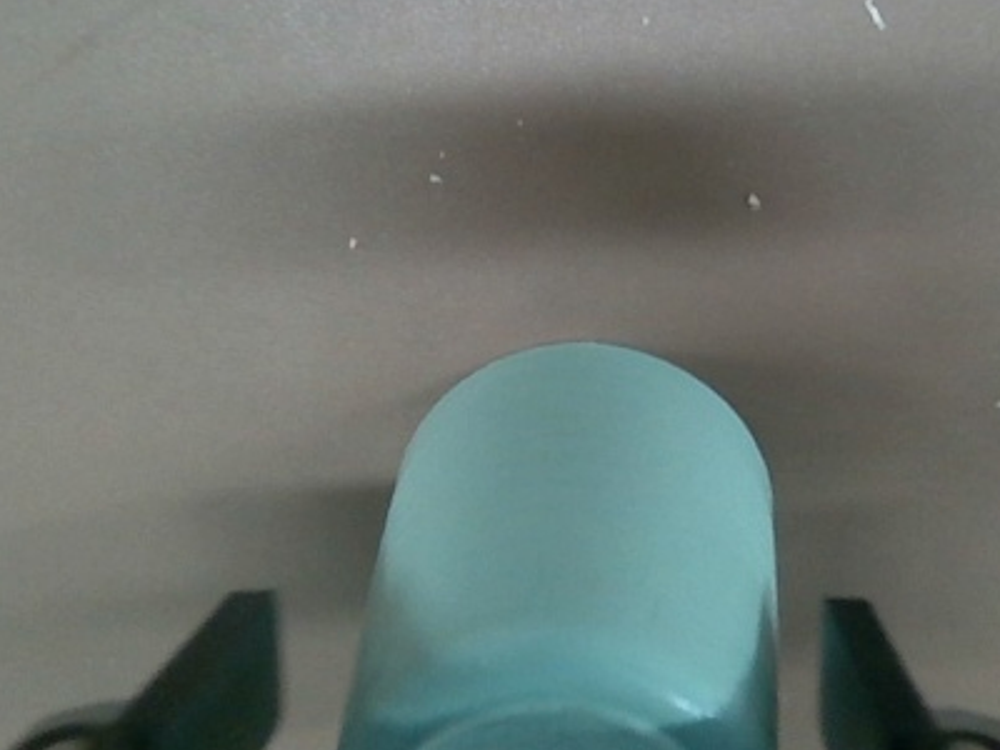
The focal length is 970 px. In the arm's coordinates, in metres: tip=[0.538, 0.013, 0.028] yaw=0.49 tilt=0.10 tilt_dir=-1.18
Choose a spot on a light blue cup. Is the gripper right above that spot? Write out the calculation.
Light blue cup: at (563, 708)
Where the gripper would land: (560, 626)
Error right in the picture ~ 0.005 m
Error up in the picture ~ 0.021 m, ignoring height (the point only appears below the landing spot because of the viewpoint)
Picture right, in the arm's axes = (cos(yaw), sin(yaw)) = (cos(0.49), sin(0.49)) = (0.882, 0.471)
Picture up, in the arm's axes = (-sin(yaw), cos(yaw)) = (-0.471, 0.882)
Move = error right * picture right + error up * picture up = 0.005 * (0.882, 0.471) + 0.021 * (-0.471, 0.882) = (-0.005, 0.021) m
New position = tip + move = (0.538, 0.013) + (-0.005, 0.021) = (0.533, 0.034) m
Distance to move = sqrt((-0.005)**2 + 0.021**2) = 0.022 m
Lined up (within 0.02 m)? 0.022 >= 0.02, so no
